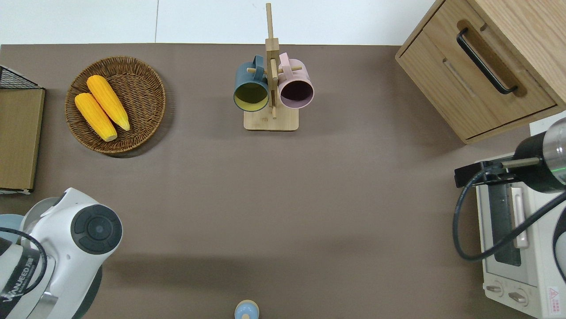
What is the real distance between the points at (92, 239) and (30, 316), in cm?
10.3
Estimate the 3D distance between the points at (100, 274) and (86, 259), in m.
0.06
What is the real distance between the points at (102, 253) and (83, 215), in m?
0.06
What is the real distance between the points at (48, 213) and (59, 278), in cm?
15.7
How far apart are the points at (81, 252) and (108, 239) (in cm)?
3.6
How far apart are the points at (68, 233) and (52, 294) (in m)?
0.08
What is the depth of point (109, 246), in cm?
42.1
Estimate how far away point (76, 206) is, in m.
0.42
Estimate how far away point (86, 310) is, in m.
0.42
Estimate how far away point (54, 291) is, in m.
0.38
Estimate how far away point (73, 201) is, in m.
0.53
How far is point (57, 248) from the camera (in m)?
0.40
